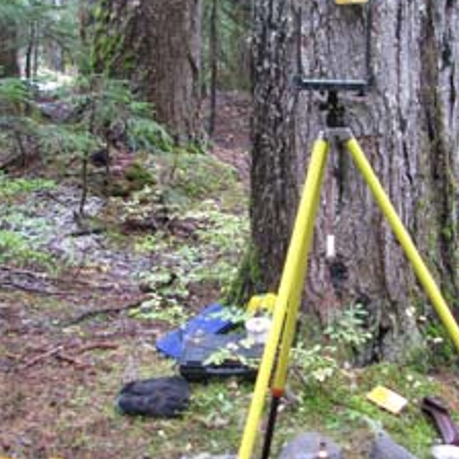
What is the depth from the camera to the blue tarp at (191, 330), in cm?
406.4
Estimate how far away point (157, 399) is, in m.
3.61
